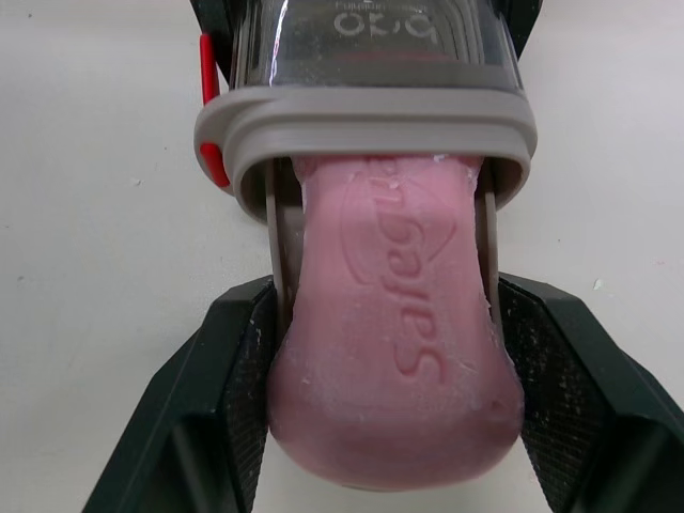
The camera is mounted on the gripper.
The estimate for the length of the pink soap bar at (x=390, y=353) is 0.060 meters.
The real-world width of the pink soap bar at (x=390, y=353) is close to 0.039 meters.
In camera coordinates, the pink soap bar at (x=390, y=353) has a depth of 0.071 meters.
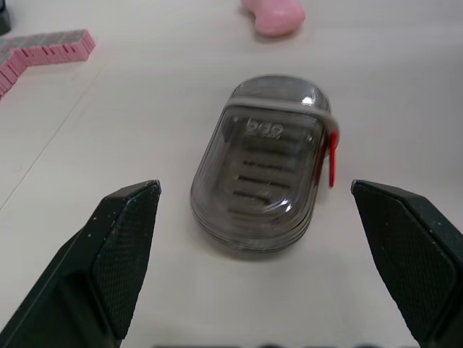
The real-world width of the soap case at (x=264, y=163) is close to 0.070 meters.
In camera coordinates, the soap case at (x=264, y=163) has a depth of 0.155 meters.
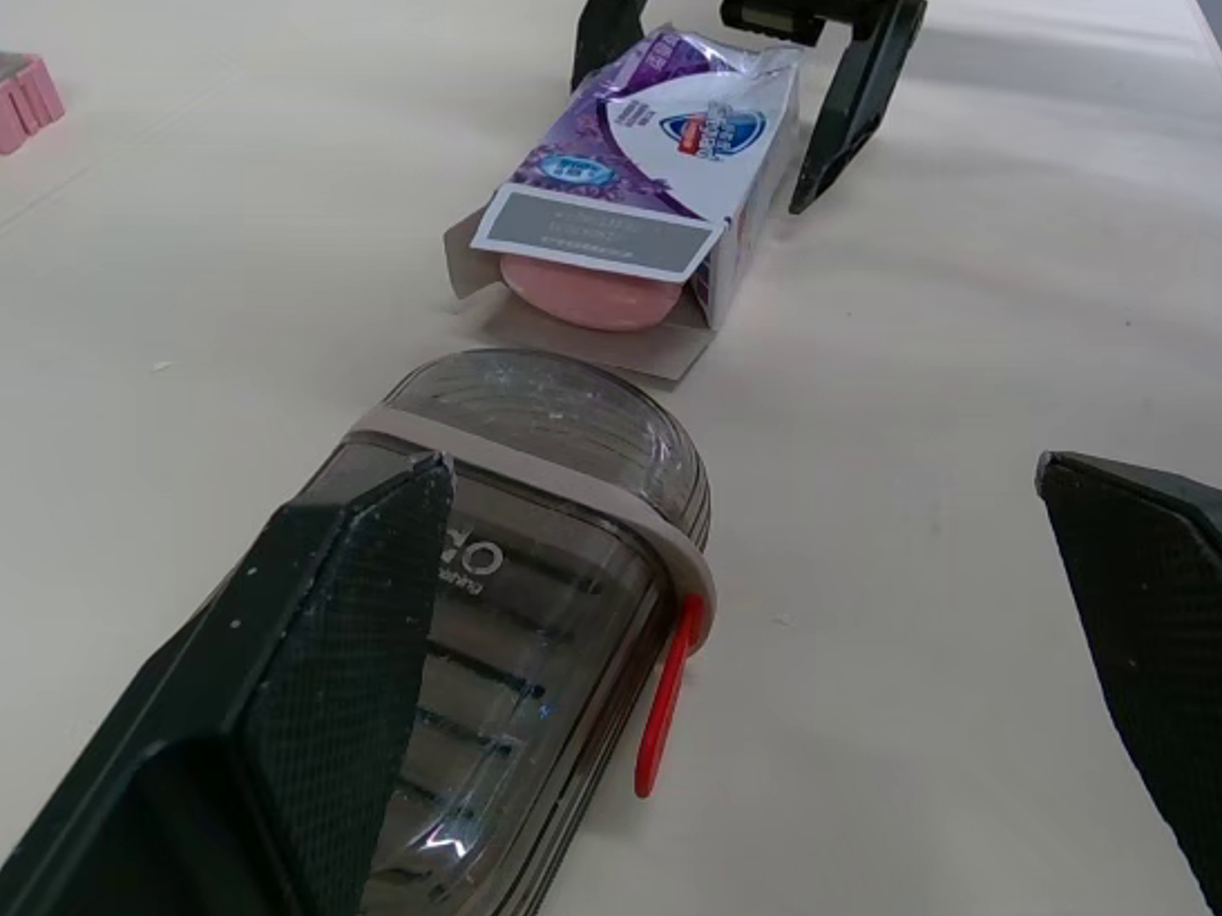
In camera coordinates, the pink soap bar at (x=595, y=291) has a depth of 0.227 meters.
